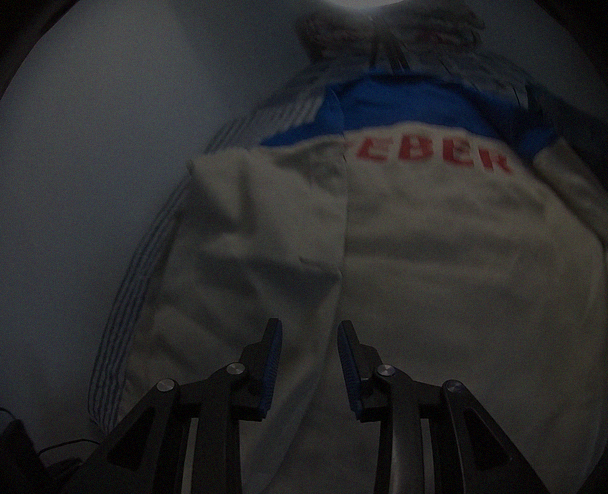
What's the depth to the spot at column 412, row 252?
~0.183 m
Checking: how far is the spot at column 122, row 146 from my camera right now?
~0.327 m
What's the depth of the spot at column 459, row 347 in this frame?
~0.136 m
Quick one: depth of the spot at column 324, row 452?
~0.127 m
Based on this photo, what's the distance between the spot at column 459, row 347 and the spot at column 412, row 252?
~0.087 m
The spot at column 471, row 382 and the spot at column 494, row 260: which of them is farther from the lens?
the spot at column 494, row 260
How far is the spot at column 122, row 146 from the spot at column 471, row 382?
~0.618 m
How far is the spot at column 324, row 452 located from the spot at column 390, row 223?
~0.196 m
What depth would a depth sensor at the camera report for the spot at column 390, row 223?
~0.200 m
